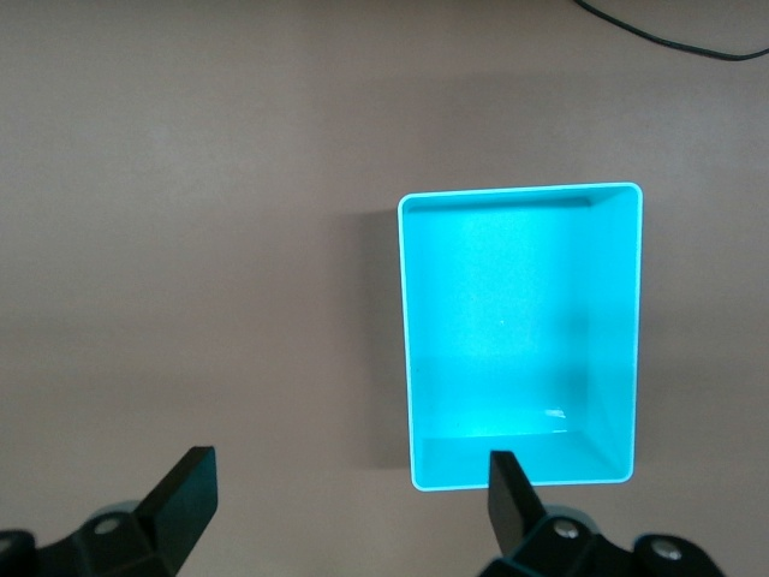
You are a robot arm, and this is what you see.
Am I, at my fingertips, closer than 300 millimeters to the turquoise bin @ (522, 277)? No
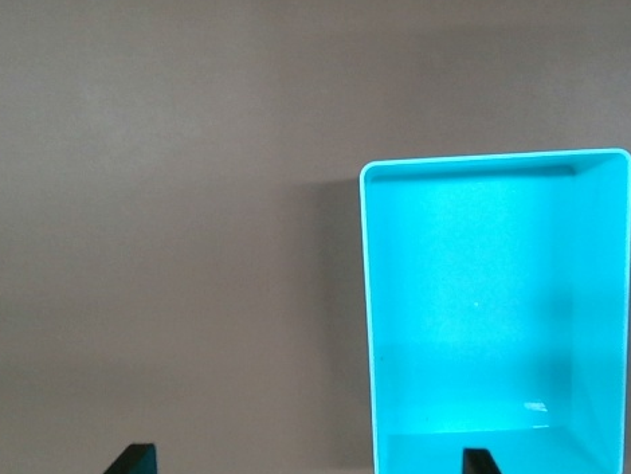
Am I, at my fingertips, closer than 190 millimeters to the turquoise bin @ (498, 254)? No
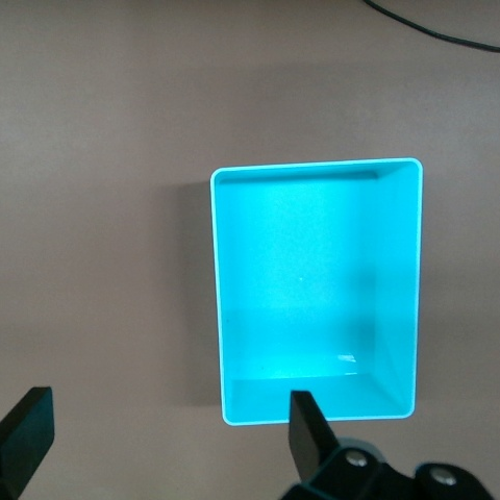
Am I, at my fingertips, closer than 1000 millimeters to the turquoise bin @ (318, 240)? Yes
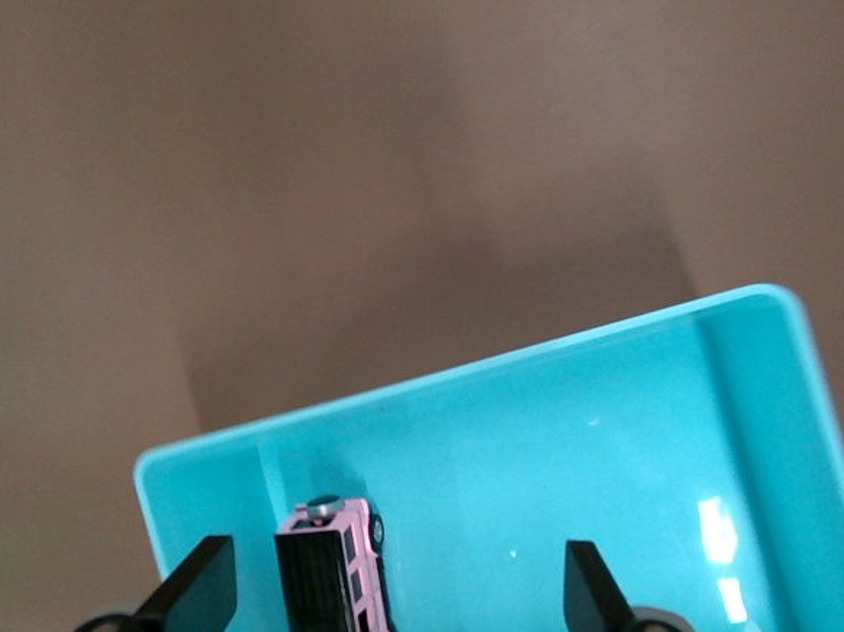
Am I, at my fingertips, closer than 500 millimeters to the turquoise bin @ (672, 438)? Yes
